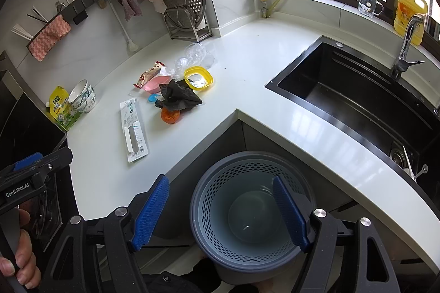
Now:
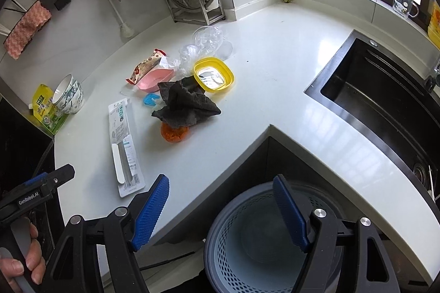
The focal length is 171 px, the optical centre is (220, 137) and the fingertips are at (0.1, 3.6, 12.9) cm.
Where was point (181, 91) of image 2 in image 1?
[174, 86]
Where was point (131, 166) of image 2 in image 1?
[138, 141]
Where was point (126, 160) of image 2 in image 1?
[134, 138]
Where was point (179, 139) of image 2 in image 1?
[174, 120]
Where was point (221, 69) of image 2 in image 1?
[204, 74]
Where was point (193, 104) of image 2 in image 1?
[182, 96]
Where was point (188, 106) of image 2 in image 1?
[179, 98]
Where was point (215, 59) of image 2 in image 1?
[200, 67]
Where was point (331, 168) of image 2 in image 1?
[293, 142]
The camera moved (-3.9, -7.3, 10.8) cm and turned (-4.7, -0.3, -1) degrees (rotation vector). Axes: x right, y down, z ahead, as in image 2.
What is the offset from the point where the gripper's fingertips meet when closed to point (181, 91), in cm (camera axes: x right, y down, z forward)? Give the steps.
Match in image 1: (174, 86)
Lens distortion: too large to triangulate
Estimated depth ≈ 22.6 cm
Right of the camera ≈ -5.4 cm
Down from the camera ≈ -6.3 cm
Offset = (right, down, depth) - fingertips = (-5.4, -6.3, 22.6) - (0.1, 3.6, 12.9) = (-5.5, -9.9, 9.7) cm
Would closing now pinch that exact spot? no
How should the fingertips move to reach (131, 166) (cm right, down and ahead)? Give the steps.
Match in image 1: (138, 141)
Lens distortion: too large to triangulate
Estimated depth ≈ 26.0 cm
Right of the camera ≈ -15.2 cm
Down from the camera ≈ 5.0 cm
Offset = (right, down, depth) - fingertips = (-15.2, 5.0, 26.0) - (0.1, 3.6, 12.9) = (-15.3, 1.4, 13.1) cm
Would closing now pinch that exact spot? no
